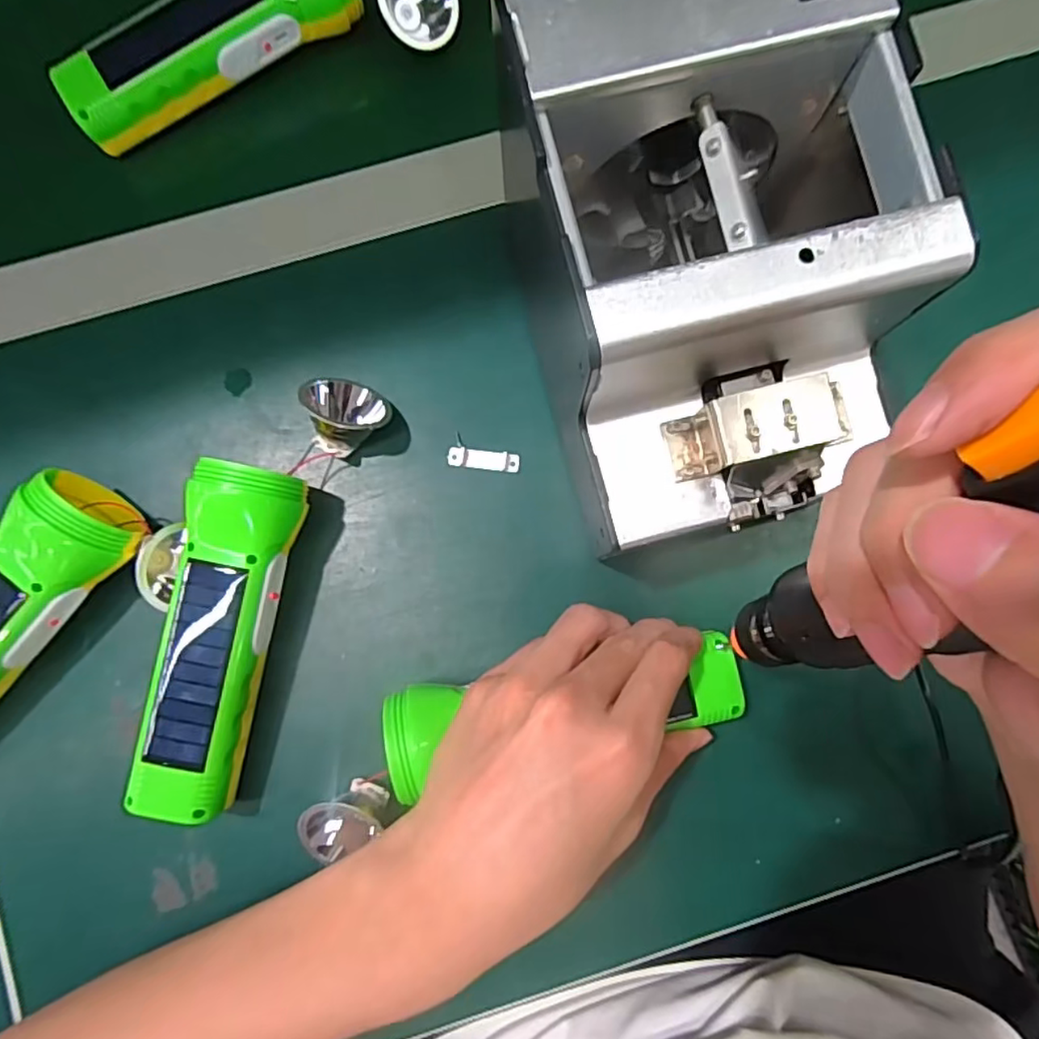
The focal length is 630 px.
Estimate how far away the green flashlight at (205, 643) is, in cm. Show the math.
Edges: (253, 466), (171, 823)
Actual span ≈ 17.6 cm
Apparent span = √((253 − 171)² + (823 − 466)²) = 366 px
Depth = focal length × actual span ÷ apparent span = 630 × 17.6 ÷ 366 = 30.3 cm
